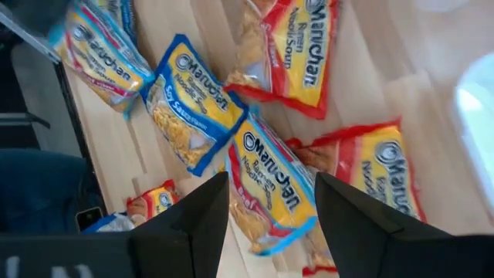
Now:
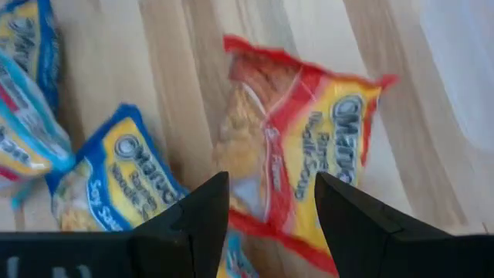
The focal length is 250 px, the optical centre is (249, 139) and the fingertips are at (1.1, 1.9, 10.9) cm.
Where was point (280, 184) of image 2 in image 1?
[277, 63]
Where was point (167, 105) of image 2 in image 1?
[205, 32]
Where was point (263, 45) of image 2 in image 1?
out of view
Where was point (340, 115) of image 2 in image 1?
[312, 7]
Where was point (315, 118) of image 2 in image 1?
[295, 13]
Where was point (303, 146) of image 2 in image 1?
[287, 33]
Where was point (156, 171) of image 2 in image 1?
[203, 74]
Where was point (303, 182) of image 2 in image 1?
[288, 56]
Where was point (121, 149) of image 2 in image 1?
[180, 64]
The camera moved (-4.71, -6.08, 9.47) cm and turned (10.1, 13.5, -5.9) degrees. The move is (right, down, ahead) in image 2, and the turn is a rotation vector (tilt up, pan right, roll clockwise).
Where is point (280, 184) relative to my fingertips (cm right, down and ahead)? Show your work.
Same point in image 1: (277, 63)
Lens distortion: small
Without the rotation = (277, 63) rotated by (-10.1, -13.5, 5.9) degrees = (223, 109)
Parallax in y = 109 - 184 = -75 px
Pixels from centre = 109 - 139 = -30 px
Depth = (focal length × move down - pixels from centre × move ahead) / parallax = (250 × (-6.08) - (-30) × 9.47) / (-75) = (-1520 - (-284.1)) / (-75) = -1235.9 / (-75) = 16.5 cm
Right of the camera = (x - centre x) × depth / focal length = (280 - 249) × 16.5 / 250 = 2.0 cm
Down from the camera = (y - centre y) × depth / focal length = (184 - 139) × 16.5 / 250 = 3.0 cm
From the fingertips = (right, down, depth) - fingertips = (2.0, 3.0, 16.5) - (1.1, 1.9, 10.9) = (0.9, 1.1, 5.6) cm
Would closing now pinch that exact spot? no
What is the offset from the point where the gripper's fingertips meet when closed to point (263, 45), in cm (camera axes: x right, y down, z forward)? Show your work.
Same point in image 1: out of view, so can't triangulate
Estimated depth ≈ 20.5 cm
Right of the camera = (x - centre x) × depth / focal length = (263 - 249) × 20.5 / 250 = 1.1 cm
Down from the camera = (y - centre y) × depth / focal length = (45 - 139) × 20.5 / 250 = -7.7 cm
From the fingertips = (right, down, depth) - fingertips = (1.1, -7.7, 20.5) - (1.1, 1.9, 10.9) = (0.0, -9.6, 9.6) cm
Would closing now pinch that exact spot? no
